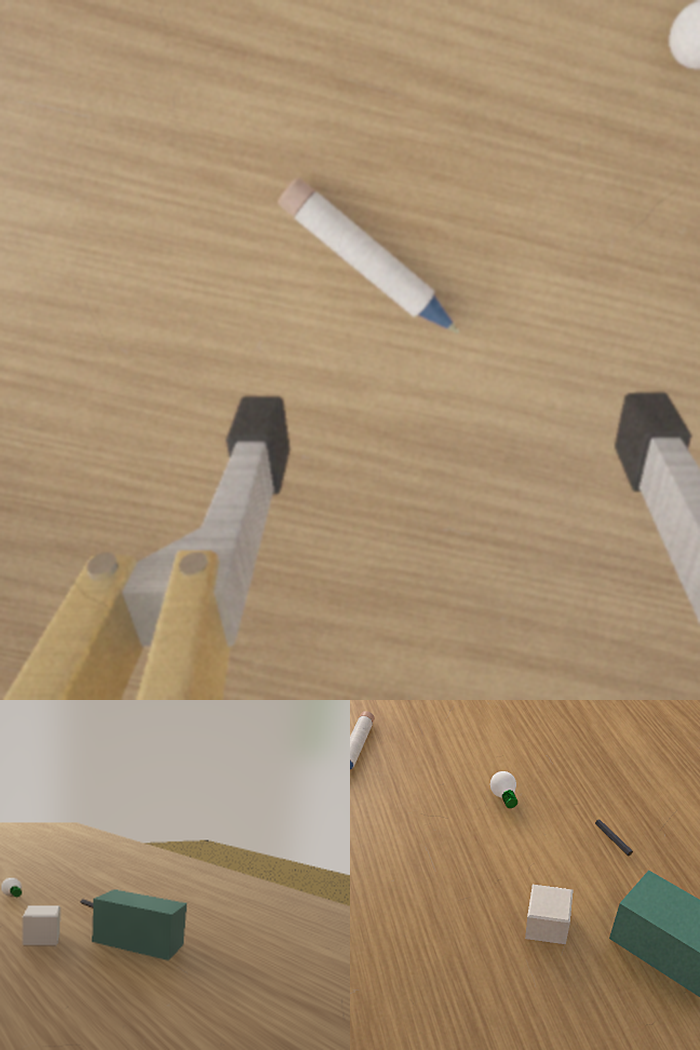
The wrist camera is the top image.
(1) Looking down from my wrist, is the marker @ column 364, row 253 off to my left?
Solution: Yes.
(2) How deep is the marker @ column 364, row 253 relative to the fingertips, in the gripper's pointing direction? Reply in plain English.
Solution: The marker @ column 364, row 253 lies ahead of the gripper tips, along the gripper axis, by 130 millimeters.
